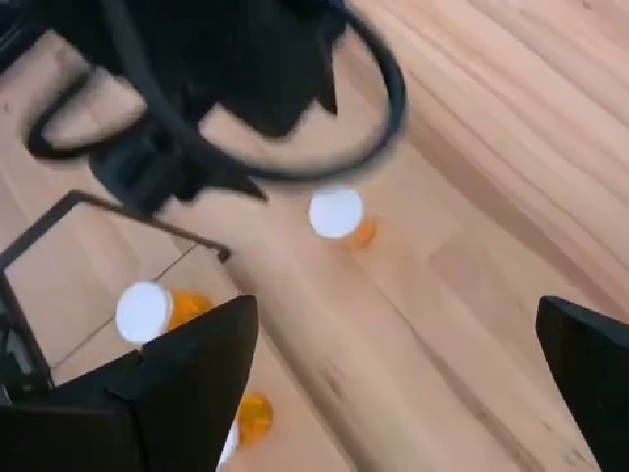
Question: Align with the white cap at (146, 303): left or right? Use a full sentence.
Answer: For alignment with the white cap at (146, 303), the direction of travel is left.

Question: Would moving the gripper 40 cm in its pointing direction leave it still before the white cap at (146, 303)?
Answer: nope

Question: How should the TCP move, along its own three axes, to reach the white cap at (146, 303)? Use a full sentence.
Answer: The fingertips will meet the white cap at (146, 303) after a gripper-frame move of 17.2 cm left, 10.0 cm down and 18.2 cm forward.

